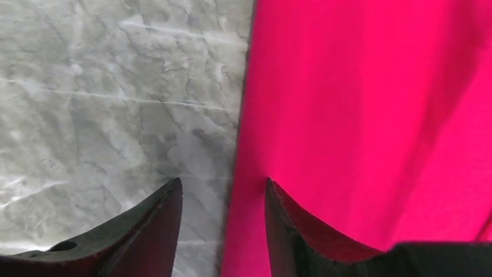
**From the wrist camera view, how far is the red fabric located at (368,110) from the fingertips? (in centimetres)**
7.7 cm.

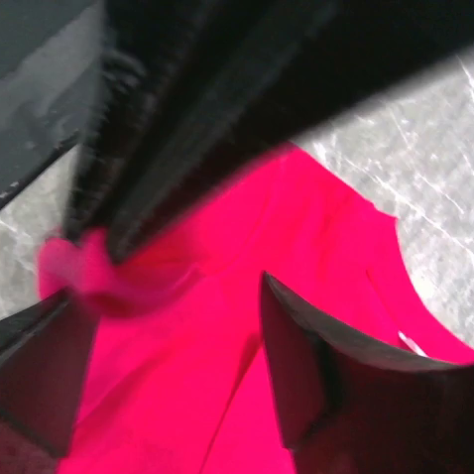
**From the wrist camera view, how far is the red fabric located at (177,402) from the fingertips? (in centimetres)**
14.6 cm.

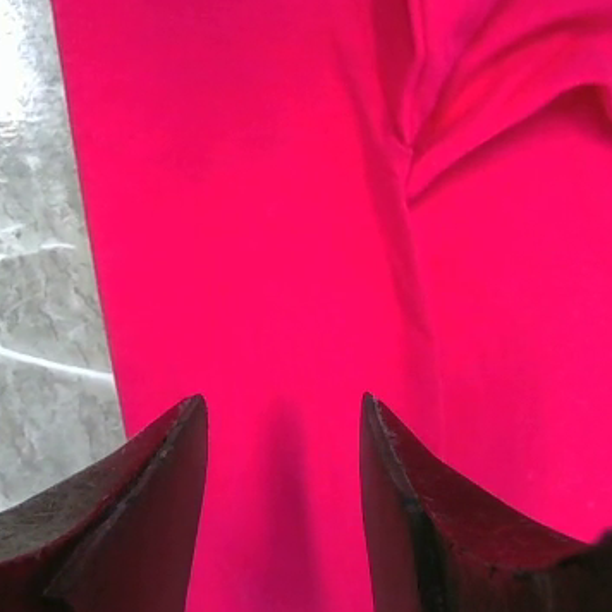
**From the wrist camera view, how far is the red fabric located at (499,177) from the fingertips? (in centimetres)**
11.5 cm.

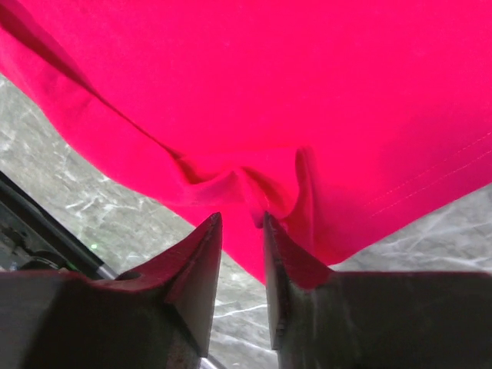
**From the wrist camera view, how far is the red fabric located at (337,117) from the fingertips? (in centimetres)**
6.9 cm.

